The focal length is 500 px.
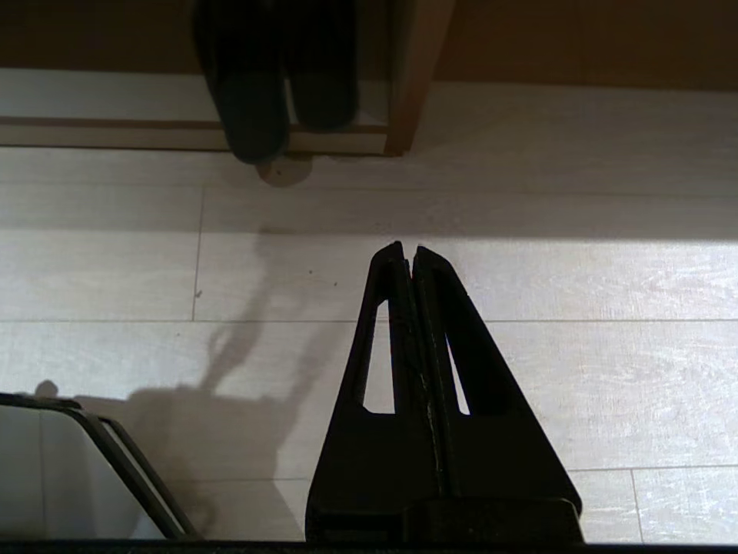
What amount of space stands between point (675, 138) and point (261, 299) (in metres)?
0.696

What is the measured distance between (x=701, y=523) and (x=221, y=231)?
741mm

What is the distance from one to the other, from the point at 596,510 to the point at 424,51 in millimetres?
592

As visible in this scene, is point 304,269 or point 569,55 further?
point 569,55

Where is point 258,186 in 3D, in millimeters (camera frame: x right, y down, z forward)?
(-158, -130, 710)

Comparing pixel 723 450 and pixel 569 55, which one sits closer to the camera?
pixel 723 450

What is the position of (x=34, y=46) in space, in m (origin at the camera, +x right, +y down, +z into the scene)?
(-0.445, -0.307, 0.657)

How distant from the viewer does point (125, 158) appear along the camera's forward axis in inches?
27.83

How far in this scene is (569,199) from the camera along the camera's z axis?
2.444ft

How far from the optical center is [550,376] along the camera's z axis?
2.188 ft

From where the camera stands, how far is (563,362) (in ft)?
2.210

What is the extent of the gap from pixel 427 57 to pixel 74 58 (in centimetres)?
47.4

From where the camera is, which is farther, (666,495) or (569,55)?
(569,55)

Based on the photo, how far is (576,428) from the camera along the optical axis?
0.651m

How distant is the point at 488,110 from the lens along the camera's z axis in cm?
77.8

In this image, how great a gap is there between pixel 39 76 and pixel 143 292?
31.3cm

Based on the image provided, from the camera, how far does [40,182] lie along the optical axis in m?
0.686

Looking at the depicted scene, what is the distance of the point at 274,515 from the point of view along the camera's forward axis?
1.949ft

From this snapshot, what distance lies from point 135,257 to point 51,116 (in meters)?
0.205

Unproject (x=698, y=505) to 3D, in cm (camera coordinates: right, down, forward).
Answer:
(42.8, 29.6, 63.8)

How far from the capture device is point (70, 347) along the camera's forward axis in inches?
24.75
